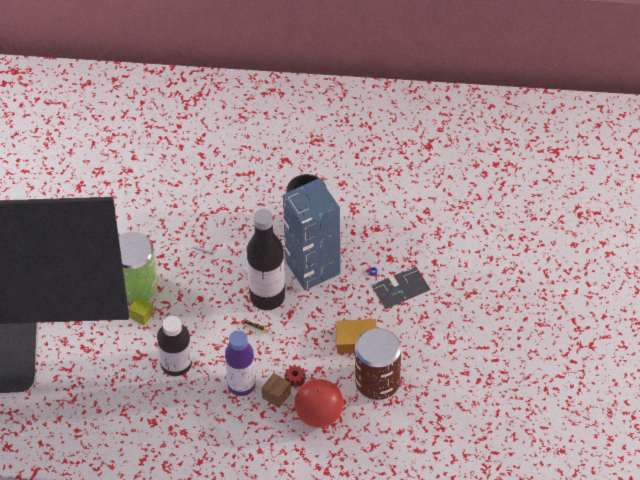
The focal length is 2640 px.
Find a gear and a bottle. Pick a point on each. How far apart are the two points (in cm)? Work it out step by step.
Gear: pixel (295, 375), depth ~ 433.0 cm
Bottle: pixel (174, 347), depth ~ 426.6 cm
Difference in the image plane ~ 20.1 cm
Depth difference = 433.0 - 426.6 = 6.4 cm
Total distance = sqrt(difference in the image plane**2 + depth difference**2) = sqrt(20.1**2 + 6.4**2) = 21.1 cm
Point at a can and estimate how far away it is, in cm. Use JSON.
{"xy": [138, 265], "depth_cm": 433.0}
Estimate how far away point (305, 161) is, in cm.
458.1
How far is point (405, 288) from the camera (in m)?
4.426
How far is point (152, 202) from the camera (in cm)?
453.5
